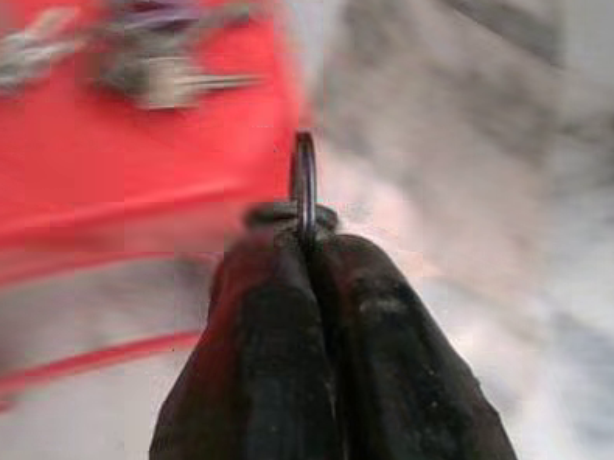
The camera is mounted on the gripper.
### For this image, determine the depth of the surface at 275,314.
6.3 cm

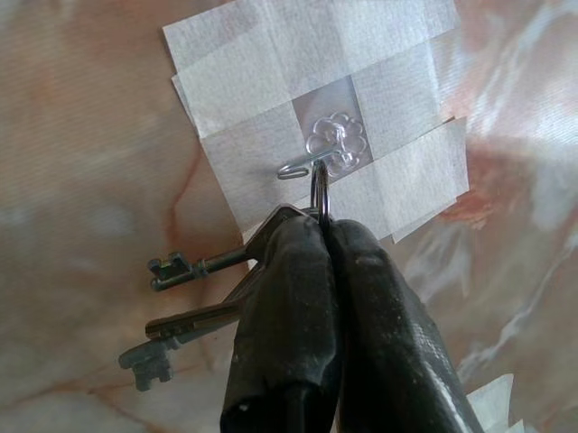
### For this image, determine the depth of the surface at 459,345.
19.9 cm

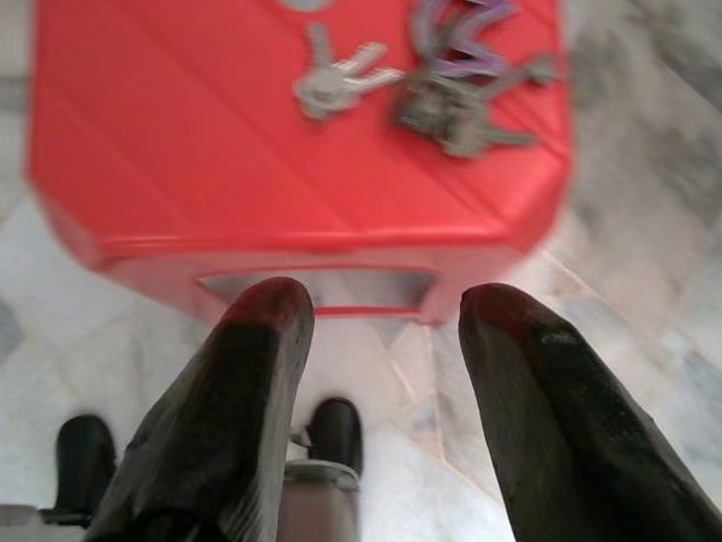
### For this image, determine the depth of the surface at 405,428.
63.6 cm

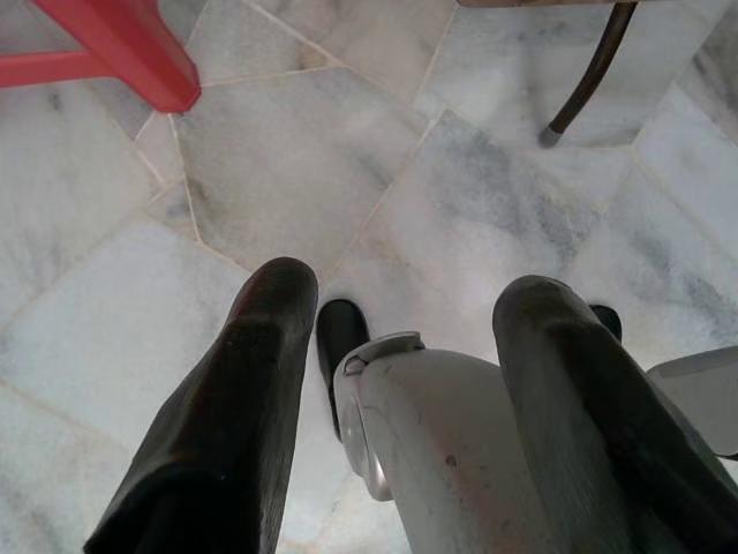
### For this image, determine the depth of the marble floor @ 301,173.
63.9 cm

